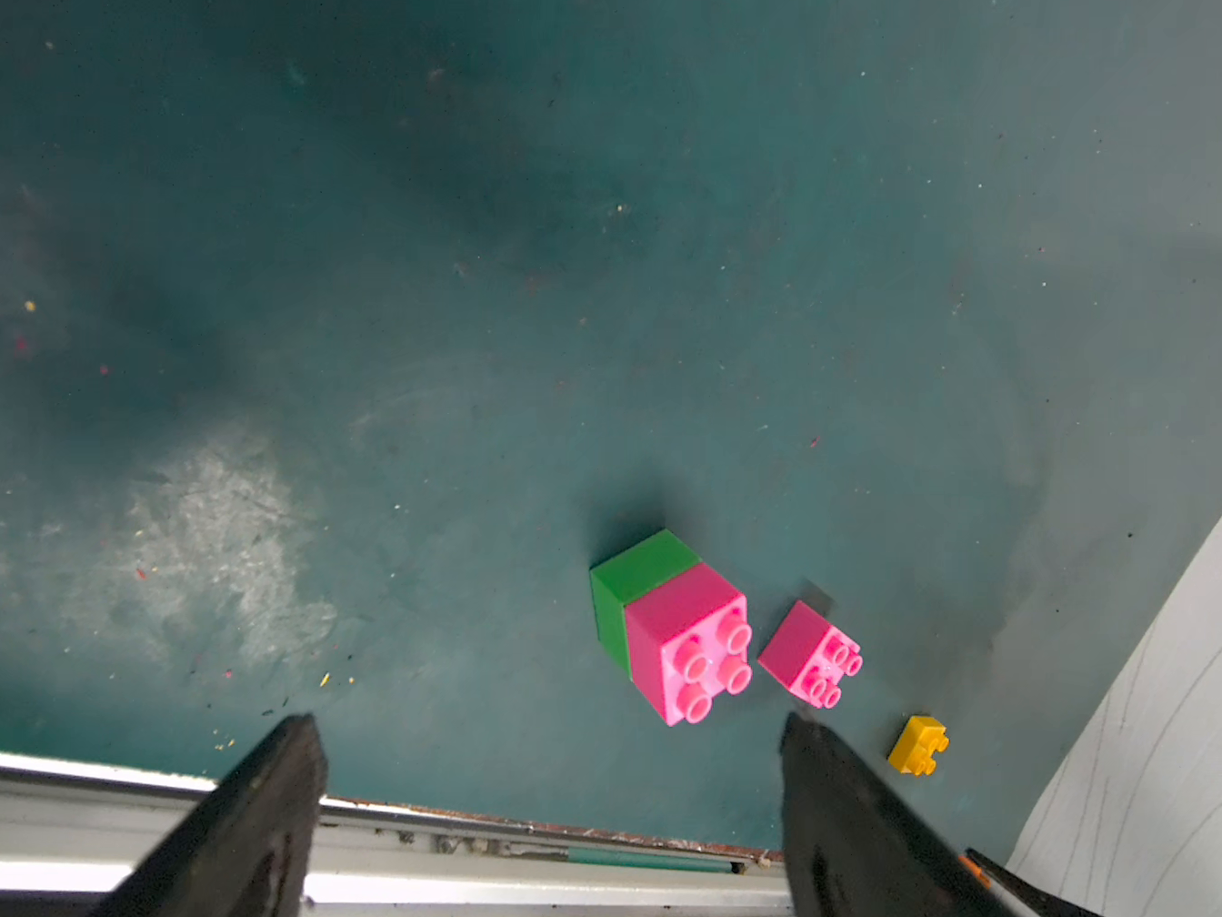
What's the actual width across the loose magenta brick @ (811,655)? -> 3.6 centimeters
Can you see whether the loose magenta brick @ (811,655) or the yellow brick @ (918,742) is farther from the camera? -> The yellow brick
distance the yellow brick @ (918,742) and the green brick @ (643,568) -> 29.8 centimeters
